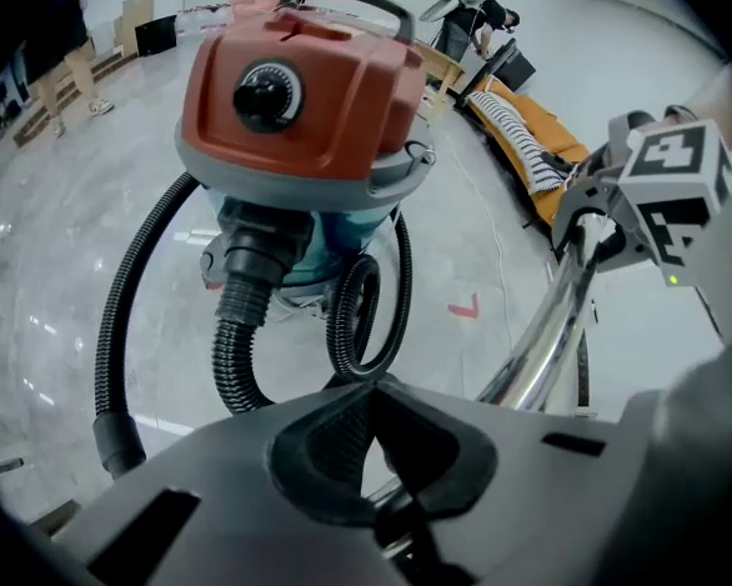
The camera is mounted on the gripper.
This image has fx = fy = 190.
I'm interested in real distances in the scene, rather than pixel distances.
What's the distance between pixel (490, 312) and pixel (537, 295)? Tell me briefly.
=> That's roughly 52.4 cm.
what is distance between pixel (360, 133) and pixel (450, 166)
Tell me briefly.
=> Around 103.9 cm, point to point.
What distance separates pixel (537, 295) from the camera? Tell me briefly.
=> Looks like 82.9 cm.
What distance is pixel (450, 166) from the camera at? Tell me briefly.
=> 84.7 cm.
